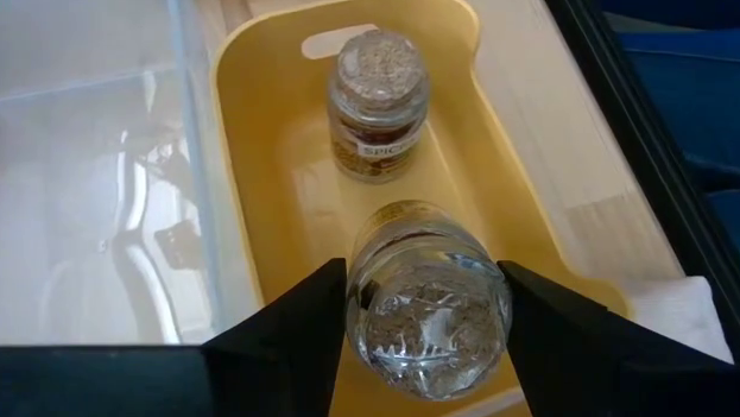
Comparing the spot at [145, 203] and the spot at [462, 296], the more distant object is the spot at [145, 203].
distance from the yellow tray located at [272, 171] to the spot at [462, 296] is roughly 12 cm
Between the spot at [541, 128] and the yellow tray located at [272, 171], the lens is nearest to the yellow tray located at [272, 171].
Of the spot at [658, 164] and the spot at [278, 82], the more remote from the camera is the spot at [658, 164].
Between the spot at [139, 13] and the spot at [541, 128], the distance is 23 cm.
Seen from the camera, the spot at [55, 260] lies at a depth of 17 cm.
